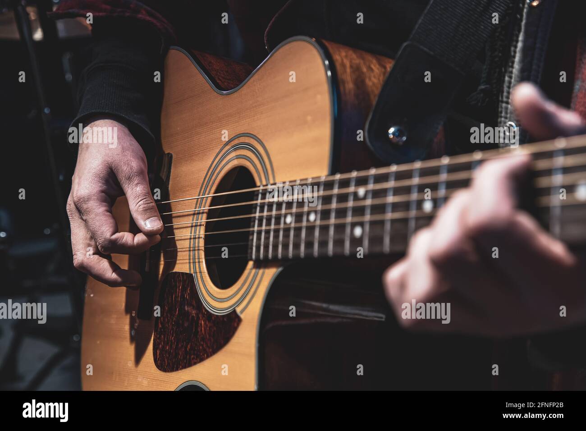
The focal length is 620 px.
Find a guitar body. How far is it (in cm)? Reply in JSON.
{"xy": [216, 161], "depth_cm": 53.1}
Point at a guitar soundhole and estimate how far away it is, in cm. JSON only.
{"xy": [231, 222], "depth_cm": 51.0}
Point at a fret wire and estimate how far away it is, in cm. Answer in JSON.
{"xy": [388, 212], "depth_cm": 37.3}
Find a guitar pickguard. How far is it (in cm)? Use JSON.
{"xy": [188, 326], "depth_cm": 52.3}
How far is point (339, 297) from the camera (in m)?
0.45
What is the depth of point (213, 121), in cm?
54.6
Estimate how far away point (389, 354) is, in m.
0.45
